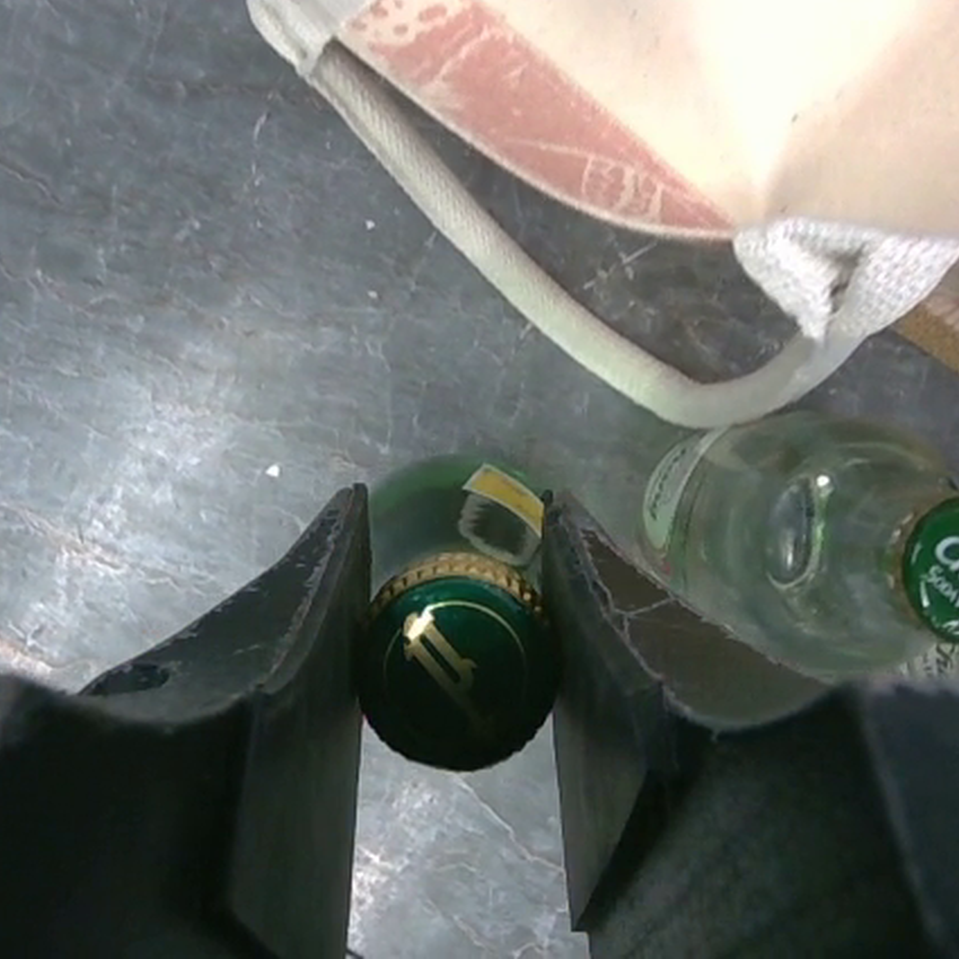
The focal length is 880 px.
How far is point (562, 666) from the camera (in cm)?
12.1
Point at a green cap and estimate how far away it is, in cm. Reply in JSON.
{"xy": [459, 671], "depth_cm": 11.2}
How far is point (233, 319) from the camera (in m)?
0.32
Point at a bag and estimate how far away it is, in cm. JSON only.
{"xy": [759, 66], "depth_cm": 18.0}
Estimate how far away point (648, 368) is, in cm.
31.0
